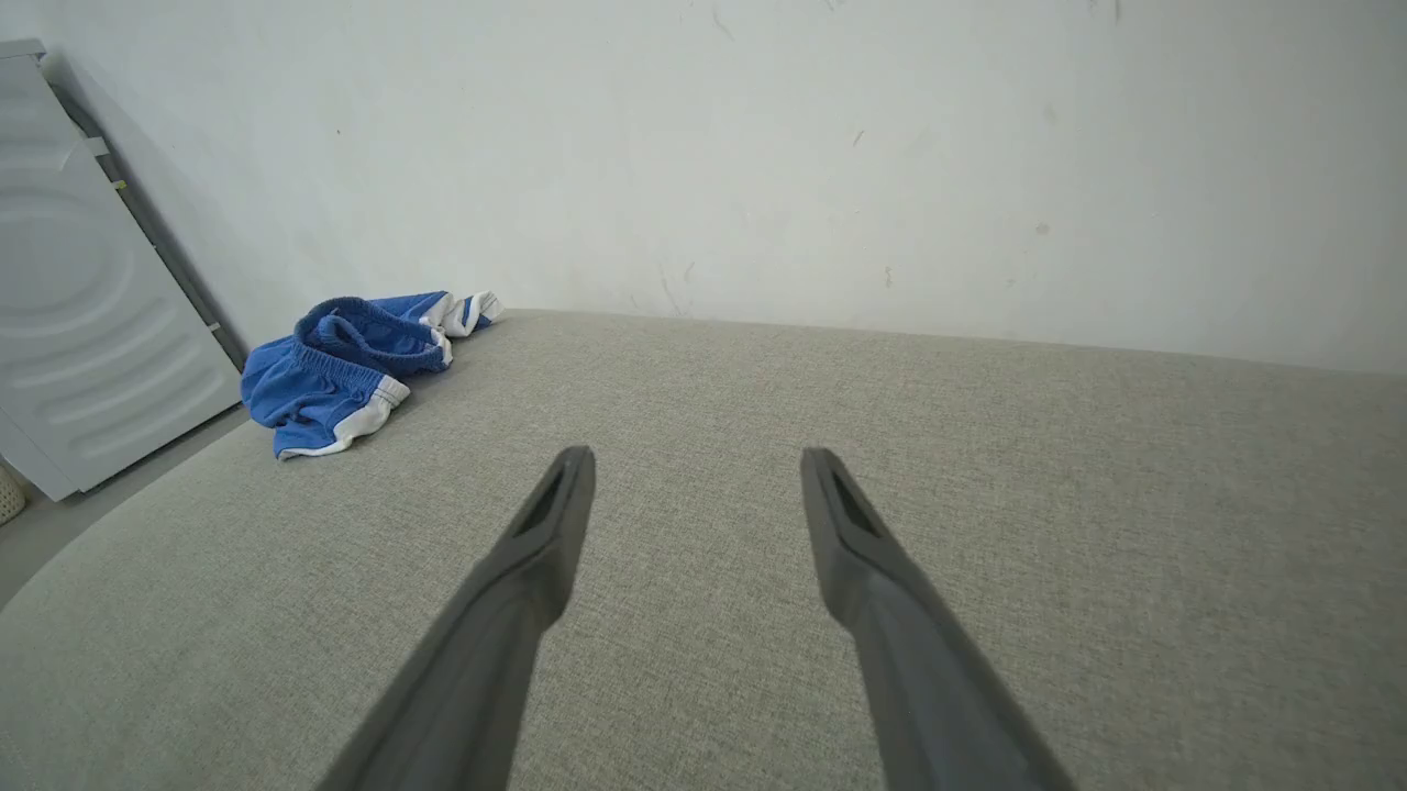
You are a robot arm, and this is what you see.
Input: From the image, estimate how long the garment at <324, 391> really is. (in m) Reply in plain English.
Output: Roughly 0.19 metres at its longest.
